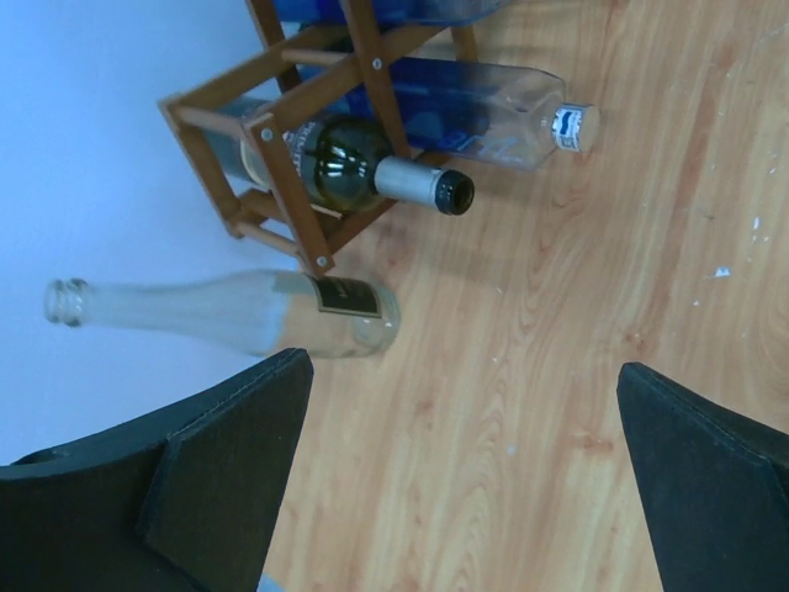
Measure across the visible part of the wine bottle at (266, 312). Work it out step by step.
True size: about 29.6 cm
Endpoints: (44, 308), (398, 315)
Apparent size = sqrt((398 - 44)^2 + (315 - 308)^2) = 354 px
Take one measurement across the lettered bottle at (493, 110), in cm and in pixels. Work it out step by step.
True size: about 7.5 cm
Endpoints: (487, 162), (499, 65)
Apparent size = sqrt((499 - 487)^2 + (162 - 65)^2) = 98 px
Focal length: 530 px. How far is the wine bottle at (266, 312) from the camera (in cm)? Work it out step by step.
Distance from the camera = focal length * true size / apparent size = 530 * 29.6 / 354 = 44.3 cm
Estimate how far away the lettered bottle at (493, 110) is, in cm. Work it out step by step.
Distance from the camera = focal length * true size / apparent size = 530 * 7.5 / 98 = 40.6 cm
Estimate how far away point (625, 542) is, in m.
0.420
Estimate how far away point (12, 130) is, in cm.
43.9
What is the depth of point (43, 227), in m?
0.471
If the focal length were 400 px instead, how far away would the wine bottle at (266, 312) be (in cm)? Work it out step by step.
Distance from the camera = focal length * true size / apparent size = 400 * 29.6 / 354 = 33.4 cm
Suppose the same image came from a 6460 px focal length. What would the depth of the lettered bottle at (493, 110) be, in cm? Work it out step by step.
Distance from the camera = focal length * true size / apparent size = 6460 * 7.5 / 98 = 494.4 cm
